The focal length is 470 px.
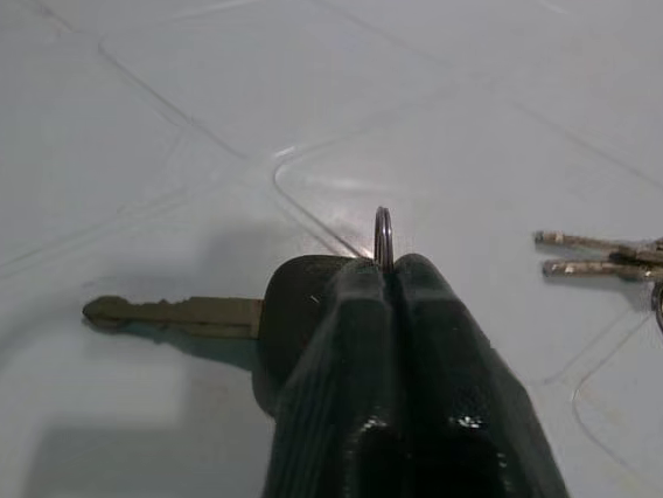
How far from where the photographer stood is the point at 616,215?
0.537ft

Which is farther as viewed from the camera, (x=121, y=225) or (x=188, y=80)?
(x=188, y=80)

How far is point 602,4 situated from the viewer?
0.293 metres

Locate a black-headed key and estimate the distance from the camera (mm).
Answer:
(202, 317), 119 mm

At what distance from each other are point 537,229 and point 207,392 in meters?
0.113

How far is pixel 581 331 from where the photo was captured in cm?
13.1

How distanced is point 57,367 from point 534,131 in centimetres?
18.5

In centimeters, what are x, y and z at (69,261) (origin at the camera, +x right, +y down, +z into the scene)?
(-7.1, 0.3, 13.0)

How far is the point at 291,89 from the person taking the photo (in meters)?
0.194

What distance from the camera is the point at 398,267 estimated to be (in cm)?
10.2

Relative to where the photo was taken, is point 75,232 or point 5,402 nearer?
point 5,402

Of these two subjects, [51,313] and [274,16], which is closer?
[51,313]

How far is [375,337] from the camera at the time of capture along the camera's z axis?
0.067m

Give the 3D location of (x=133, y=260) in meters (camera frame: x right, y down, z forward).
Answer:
(-0.054, 0.003, 0.132)

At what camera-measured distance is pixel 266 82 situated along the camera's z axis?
195 millimetres

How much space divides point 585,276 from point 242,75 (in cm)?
14.9

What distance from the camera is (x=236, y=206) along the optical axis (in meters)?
0.149
